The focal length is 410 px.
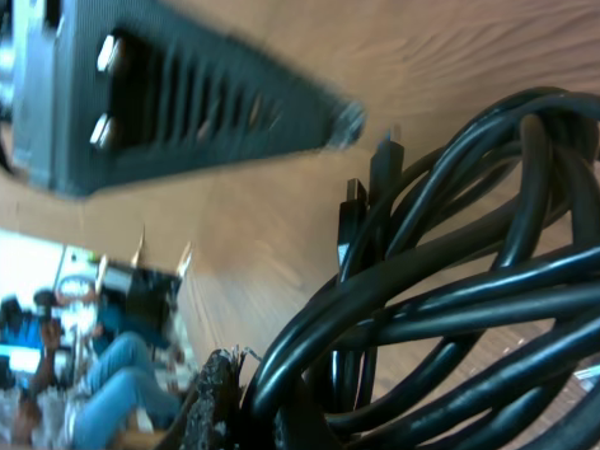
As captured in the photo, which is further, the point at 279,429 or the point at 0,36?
the point at 0,36

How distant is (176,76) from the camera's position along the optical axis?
0.111m

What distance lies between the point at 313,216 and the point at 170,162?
0.383 metres

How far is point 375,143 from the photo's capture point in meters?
0.430

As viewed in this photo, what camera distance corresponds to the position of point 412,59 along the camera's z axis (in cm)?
41.4

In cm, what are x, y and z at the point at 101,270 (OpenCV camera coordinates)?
(-177.8, 40.4, 354.7)

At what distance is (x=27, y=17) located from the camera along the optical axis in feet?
0.362

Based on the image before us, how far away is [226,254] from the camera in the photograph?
702 millimetres

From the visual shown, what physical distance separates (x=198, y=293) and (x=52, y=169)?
0.689 m

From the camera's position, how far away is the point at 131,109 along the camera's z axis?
11.4 centimetres

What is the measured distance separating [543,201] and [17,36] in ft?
0.462

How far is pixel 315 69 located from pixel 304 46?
3.32 inches

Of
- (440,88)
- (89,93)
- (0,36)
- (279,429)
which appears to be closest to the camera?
(279,429)

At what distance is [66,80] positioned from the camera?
107 mm

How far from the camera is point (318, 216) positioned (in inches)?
19.06

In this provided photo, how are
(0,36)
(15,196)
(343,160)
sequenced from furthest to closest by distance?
1. (15,196)
2. (343,160)
3. (0,36)

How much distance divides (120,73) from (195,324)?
2.284 ft

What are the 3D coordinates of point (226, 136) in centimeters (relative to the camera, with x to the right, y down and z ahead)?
(-2.1, -2.5, 11.5)

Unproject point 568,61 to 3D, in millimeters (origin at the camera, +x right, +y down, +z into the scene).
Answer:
(172, -105, 278)

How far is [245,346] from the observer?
55.5 cm

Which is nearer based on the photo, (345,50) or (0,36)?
(0,36)

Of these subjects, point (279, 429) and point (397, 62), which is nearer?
point (279, 429)

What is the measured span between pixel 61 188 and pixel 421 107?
13.29 inches
